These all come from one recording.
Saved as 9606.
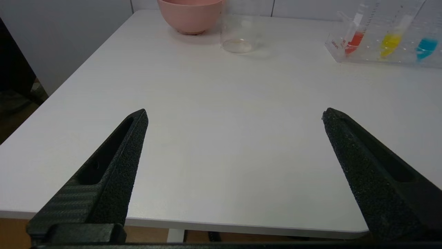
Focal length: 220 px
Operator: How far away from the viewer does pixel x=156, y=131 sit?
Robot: 0.296 m
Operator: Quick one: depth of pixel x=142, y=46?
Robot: 0.469 m
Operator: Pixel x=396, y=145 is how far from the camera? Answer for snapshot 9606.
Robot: 0.292 m
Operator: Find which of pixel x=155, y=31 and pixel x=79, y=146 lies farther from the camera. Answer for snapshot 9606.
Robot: pixel x=155, y=31
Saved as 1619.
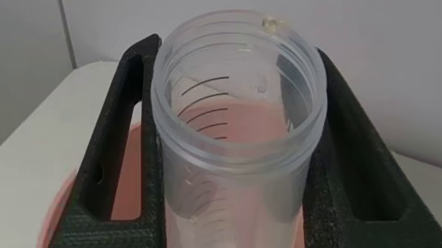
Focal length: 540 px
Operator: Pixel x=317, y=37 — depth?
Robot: 0.299 m
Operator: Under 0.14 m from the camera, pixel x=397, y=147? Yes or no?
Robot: no
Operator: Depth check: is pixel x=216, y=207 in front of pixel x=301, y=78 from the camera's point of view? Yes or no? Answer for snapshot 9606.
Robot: yes
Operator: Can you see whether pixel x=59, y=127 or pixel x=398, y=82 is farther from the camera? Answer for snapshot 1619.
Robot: pixel x=59, y=127
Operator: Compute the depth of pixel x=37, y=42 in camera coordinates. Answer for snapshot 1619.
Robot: 0.402 m
